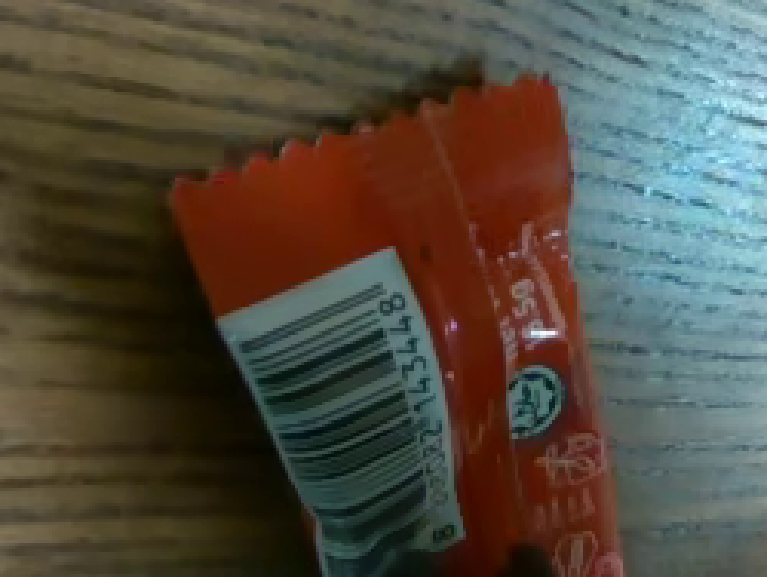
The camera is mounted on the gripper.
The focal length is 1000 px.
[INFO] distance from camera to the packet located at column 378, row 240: 8 centimetres
